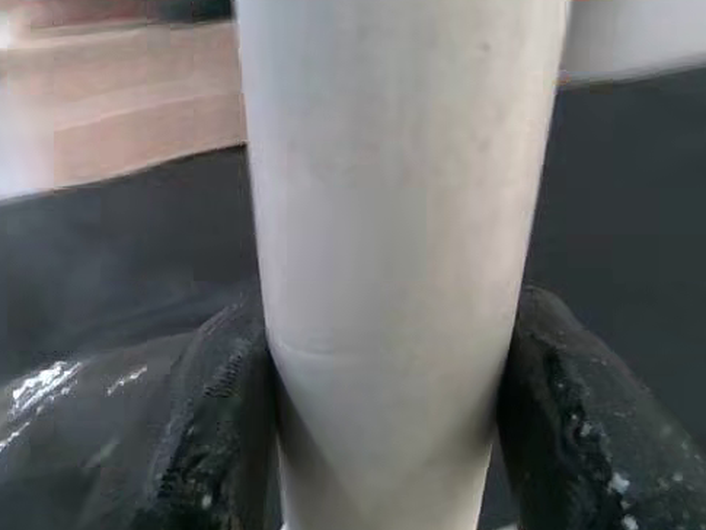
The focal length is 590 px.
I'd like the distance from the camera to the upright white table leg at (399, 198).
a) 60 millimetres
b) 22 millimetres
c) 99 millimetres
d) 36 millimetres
a
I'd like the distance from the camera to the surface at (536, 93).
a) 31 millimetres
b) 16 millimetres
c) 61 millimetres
c
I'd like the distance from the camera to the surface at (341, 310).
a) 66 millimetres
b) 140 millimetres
a
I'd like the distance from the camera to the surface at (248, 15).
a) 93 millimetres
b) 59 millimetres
b
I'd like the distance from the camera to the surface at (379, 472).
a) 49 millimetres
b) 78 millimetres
b
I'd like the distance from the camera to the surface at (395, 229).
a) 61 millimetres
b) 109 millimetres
a
